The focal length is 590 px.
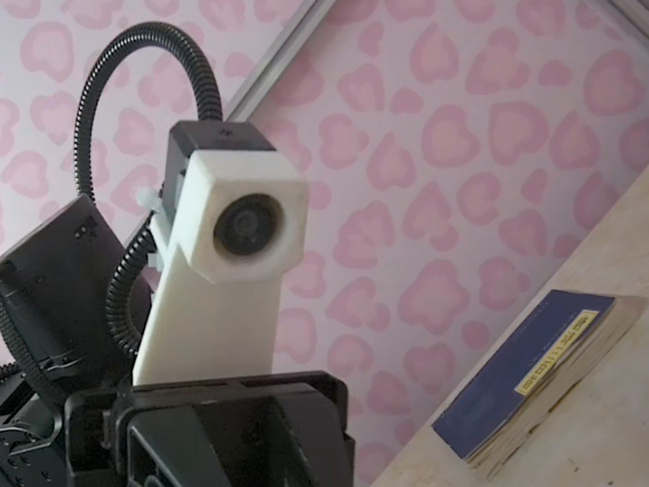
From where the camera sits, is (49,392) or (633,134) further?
(633,134)

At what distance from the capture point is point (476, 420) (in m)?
0.610

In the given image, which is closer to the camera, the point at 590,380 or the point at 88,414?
the point at 88,414

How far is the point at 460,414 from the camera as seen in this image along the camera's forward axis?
0.643 metres

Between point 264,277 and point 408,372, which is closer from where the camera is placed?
point 264,277

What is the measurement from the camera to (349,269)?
78.8 cm

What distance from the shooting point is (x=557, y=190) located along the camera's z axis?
823mm

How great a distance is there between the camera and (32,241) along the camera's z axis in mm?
223

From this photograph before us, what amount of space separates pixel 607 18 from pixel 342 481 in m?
0.786

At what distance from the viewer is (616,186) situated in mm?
834

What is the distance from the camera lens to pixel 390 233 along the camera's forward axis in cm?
79.4

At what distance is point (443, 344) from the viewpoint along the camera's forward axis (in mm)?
810

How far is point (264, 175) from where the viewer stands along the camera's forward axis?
0.170 metres

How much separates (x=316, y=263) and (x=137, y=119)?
289 mm

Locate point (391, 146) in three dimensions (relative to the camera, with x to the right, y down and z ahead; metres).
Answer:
(0.073, -0.110, 0.789)

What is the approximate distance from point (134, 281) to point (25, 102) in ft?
1.925

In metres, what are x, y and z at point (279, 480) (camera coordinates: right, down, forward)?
(-0.015, 0.070, 0.182)

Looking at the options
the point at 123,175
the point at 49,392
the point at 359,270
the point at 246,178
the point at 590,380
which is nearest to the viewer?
the point at 246,178

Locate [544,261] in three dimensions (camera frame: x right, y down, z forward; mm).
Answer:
(262, 26, 825)

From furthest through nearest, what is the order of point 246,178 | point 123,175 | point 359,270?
1. point 359,270
2. point 123,175
3. point 246,178

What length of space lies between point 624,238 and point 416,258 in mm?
218

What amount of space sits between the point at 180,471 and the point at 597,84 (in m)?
0.793

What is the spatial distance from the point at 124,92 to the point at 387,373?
0.482 m
